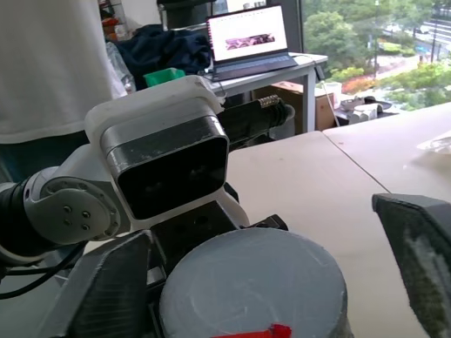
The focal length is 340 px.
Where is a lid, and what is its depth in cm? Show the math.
Position in the image: (253, 300)
Edge pixels: (162, 321), (345, 297)
Size in pixels = sqrt((345 - 162)^2 + (321 - 297)^2) = 185 px
Real size ≈ 4.6 cm
Depth = focal length * real size / size in pixels = 340 * 4.6 / 185 = 8.5 cm
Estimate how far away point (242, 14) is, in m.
1.212
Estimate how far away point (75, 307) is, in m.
0.065
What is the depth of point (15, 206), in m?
0.226
